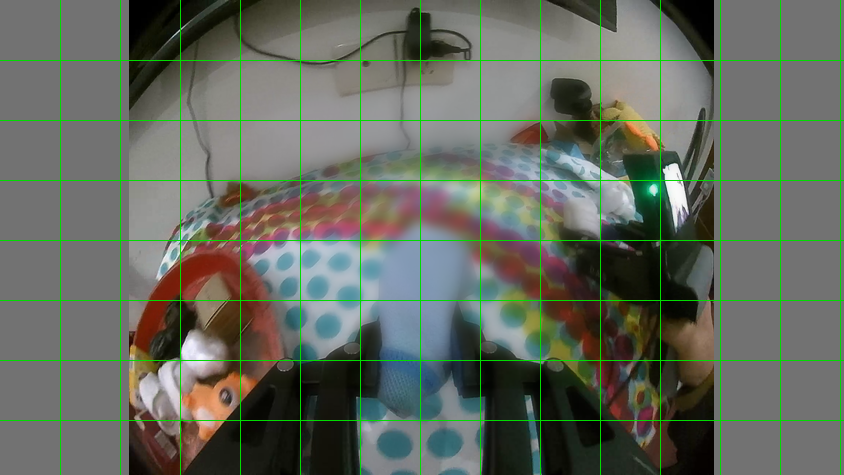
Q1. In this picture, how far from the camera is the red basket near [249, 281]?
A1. 159 mm.

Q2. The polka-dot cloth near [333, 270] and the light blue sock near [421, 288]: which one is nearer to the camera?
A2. The light blue sock.

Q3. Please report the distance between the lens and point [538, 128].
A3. 355 mm.

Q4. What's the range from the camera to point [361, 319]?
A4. 176 mm.

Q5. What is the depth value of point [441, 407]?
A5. 130 mm.

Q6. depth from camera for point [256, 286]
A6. 153 mm.

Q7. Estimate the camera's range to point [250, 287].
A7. 158 mm.

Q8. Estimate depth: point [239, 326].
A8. 152 mm.

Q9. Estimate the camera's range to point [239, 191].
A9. 290 mm.

